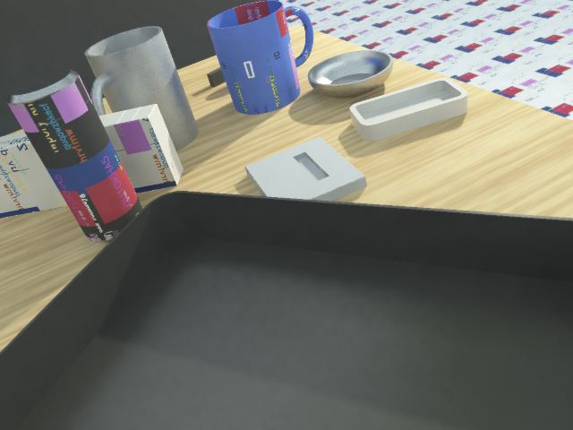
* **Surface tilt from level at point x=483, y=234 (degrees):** 90
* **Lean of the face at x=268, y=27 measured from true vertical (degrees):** 0
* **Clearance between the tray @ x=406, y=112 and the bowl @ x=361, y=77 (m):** 0.03
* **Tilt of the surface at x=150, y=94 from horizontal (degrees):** 90
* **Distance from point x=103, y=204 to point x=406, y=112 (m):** 0.27
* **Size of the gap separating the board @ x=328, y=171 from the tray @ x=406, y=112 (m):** 0.03
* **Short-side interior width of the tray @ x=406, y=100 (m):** 0.04
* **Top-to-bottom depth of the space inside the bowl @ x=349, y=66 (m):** 0.02
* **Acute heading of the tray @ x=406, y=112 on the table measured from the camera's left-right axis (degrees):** 11
